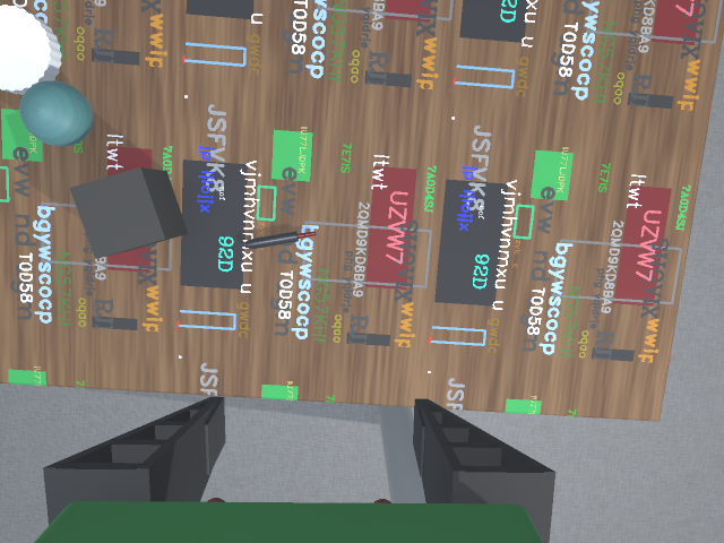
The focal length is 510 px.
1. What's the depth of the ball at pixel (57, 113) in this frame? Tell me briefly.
It's roughly 0.326 m from the lens.
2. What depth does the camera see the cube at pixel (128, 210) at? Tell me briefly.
Estimated at 0.328 m.
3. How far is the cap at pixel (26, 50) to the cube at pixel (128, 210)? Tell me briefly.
Roughly 0.136 m in a straight line.
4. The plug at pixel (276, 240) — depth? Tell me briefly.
The camera is 0.374 m from the plug at pixel (276, 240).
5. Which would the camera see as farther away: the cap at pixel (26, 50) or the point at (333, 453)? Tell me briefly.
I think the point at (333, 453).
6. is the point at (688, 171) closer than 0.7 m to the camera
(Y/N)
Y
